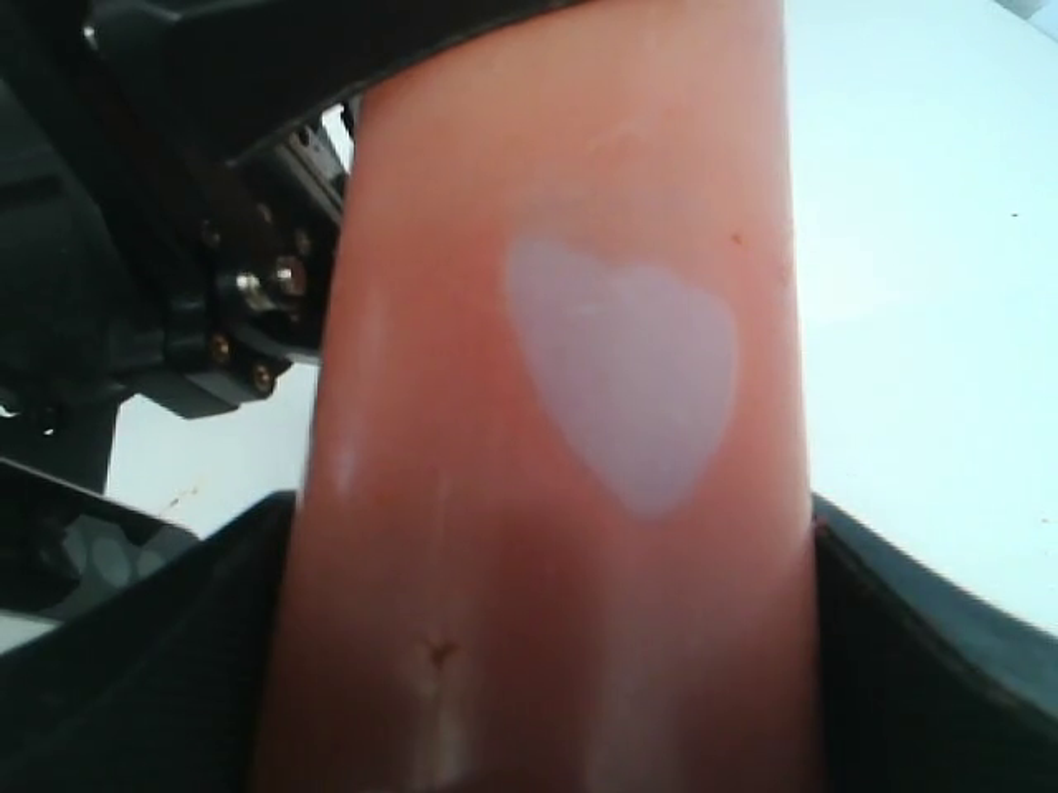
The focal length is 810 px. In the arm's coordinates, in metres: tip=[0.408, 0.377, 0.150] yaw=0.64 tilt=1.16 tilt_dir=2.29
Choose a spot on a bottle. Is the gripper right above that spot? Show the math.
Bottle: at (546, 496)
Spot straight below the gripper: (538, 592)
Error right in the image: about 0.007 m
Error up in the image: about -0.013 m (as if seen from straight overhead; perspective puts the point's pixel above the landing spot)
Image right, in the arm's axes = (cos(yaw), sin(yaw)) = (cos(0.64), sin(0.64)) = (0.802, 0.597)
Image up, in the arm's axes = (-sin(yaw), cos(yaw)) = (-0.597, 0.802)
Move = error right * image right + error up * image up = 0.007 * (0.802, 0.597) + (-0.013) * (-0.597, 0.802) = (0.013, -0.006) m
Target = tip + move = (0.408, 0.377) + (0.013, -0.006) = (0.421, 0.371) m
Distance to move = sqrt(0.013^2 + (-0.006)^2) = 0.014 m
Lined up (within 0.02 m)? 0.014 < 0.02, so yes
